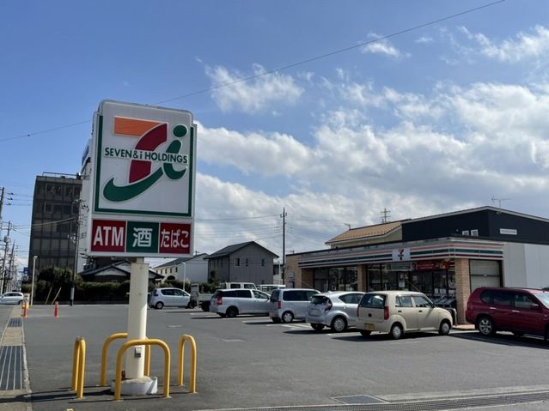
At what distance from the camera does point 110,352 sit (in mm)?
13559

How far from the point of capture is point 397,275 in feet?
92.4

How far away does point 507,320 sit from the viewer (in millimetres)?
18319

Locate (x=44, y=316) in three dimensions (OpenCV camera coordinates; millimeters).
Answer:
(-13493, 6496, 30691)

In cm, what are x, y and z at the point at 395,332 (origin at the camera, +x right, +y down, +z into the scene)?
(411, 431, 1777)

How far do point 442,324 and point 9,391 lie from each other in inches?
585

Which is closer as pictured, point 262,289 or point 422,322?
point 422,322

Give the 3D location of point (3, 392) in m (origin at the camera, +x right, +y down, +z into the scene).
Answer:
(-4.47, 3.09, 8.63)

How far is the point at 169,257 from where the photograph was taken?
8.94 meters

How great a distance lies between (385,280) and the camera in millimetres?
28864

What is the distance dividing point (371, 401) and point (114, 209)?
525 cm

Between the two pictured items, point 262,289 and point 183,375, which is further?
point 262,289

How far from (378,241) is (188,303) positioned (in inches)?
735

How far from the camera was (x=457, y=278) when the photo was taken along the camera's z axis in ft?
79.1

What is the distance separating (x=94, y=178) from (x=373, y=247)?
22328mm

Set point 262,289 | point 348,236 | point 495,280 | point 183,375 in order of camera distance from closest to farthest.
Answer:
point 183,375 → point 495,280 → point 262,289 → point 348,236

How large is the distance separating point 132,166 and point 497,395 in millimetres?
7378

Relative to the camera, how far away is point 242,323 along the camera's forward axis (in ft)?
82.7

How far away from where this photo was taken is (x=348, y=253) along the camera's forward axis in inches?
1237

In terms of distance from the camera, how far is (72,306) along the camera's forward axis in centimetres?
4714

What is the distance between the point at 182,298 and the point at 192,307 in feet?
4.57

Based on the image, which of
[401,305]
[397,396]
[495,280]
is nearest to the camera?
[397,396]

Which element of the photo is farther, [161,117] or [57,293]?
[57,293]
